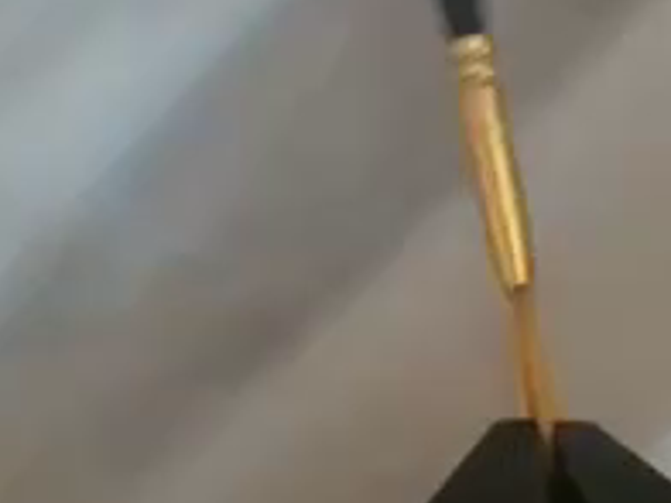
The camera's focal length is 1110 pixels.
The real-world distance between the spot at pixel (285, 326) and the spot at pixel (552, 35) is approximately 2.1 inches.
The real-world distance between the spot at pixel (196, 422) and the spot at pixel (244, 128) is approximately 1.5 inches.
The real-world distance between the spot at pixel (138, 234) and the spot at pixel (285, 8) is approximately 1.4 inches.
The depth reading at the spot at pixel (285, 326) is 5.7 inches.
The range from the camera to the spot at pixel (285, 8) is 5.8 inches.
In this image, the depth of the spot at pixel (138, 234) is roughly 5.7 inches.
